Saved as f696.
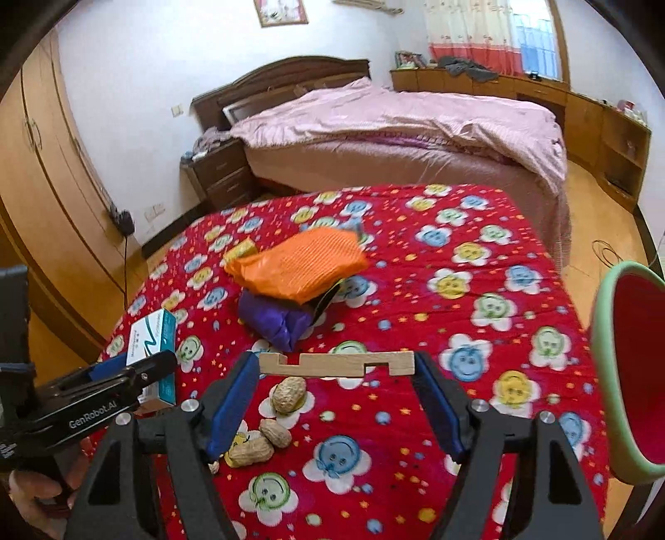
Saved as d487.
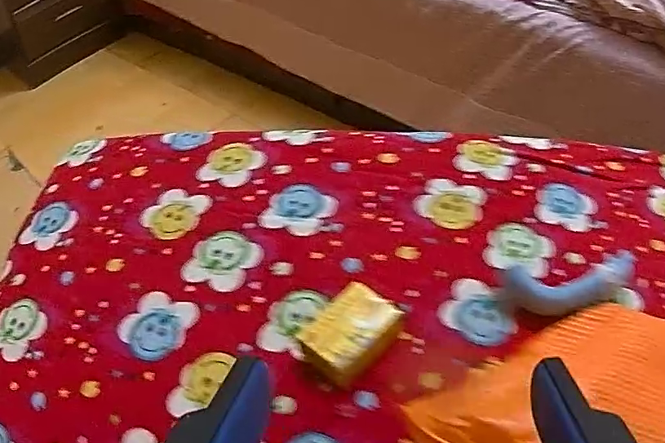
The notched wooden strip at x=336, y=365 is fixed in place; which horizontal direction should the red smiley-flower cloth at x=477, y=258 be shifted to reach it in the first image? left
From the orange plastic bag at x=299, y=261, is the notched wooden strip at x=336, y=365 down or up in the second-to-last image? down
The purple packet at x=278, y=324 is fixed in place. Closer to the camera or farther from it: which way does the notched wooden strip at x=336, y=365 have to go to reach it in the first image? farther
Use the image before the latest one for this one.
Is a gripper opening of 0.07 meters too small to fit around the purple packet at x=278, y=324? no
